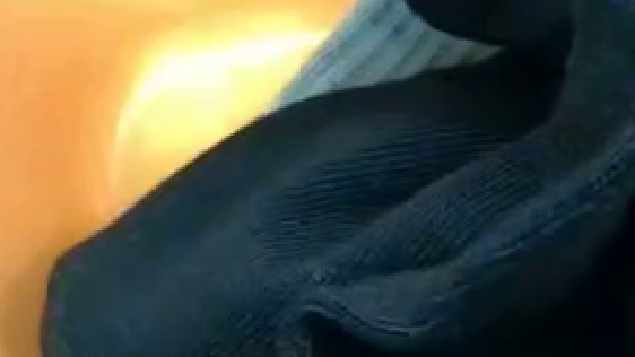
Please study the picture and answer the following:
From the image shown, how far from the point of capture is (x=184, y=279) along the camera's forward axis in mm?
101

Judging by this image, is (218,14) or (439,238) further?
(218,14)

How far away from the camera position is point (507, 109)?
97mm

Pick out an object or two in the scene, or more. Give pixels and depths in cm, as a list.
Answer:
- black cloth [590, 136]: 7.4 cm

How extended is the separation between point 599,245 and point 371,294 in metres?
0.03

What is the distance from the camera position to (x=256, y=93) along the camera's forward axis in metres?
0.16

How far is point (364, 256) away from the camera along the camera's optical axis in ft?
0.28

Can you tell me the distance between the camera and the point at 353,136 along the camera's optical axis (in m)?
0.10

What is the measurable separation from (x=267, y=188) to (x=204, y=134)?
67mm

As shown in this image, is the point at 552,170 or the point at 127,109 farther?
the point at 127,109

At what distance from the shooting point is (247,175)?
0.11 metres

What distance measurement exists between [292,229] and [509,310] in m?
0.03

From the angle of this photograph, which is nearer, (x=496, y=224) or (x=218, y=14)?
(x=496, y=224)

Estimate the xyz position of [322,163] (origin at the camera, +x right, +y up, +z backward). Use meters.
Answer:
(0.001, 0.002, -0.099)

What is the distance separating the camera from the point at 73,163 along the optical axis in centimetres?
16.4

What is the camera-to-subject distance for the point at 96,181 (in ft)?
0.55

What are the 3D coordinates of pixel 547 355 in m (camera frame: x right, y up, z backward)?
(0.026, -0.020, -0.079)

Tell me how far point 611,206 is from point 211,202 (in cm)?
5.9
